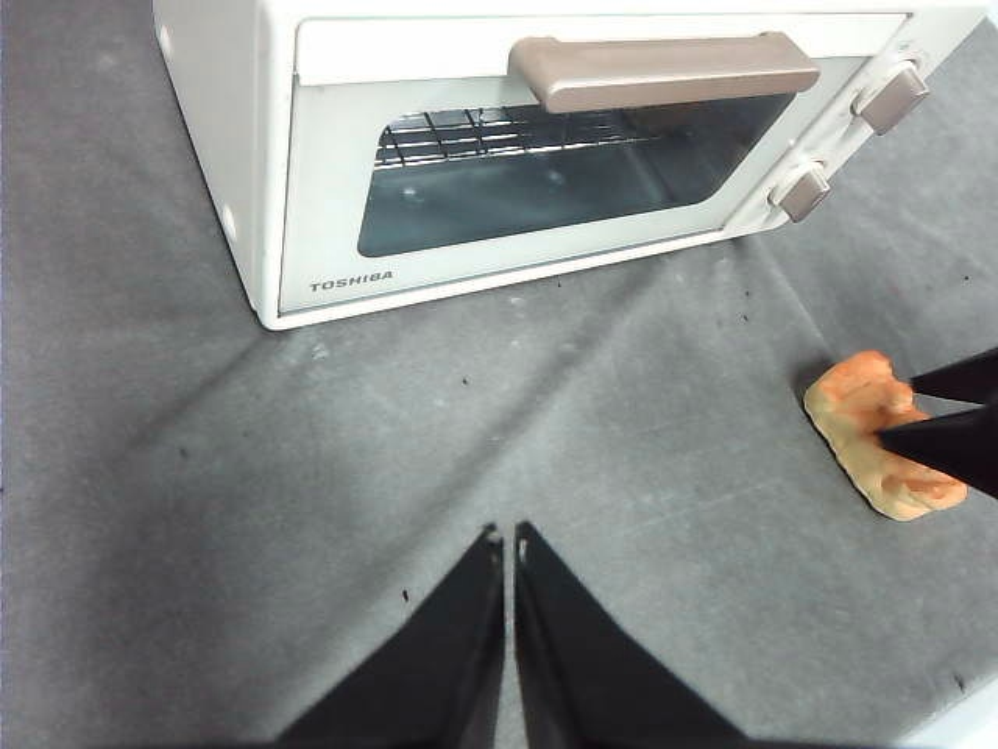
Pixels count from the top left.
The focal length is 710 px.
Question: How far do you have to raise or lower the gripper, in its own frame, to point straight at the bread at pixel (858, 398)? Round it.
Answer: down by 0.09 m

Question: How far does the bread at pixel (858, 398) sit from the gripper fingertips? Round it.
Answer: about 0.37 m

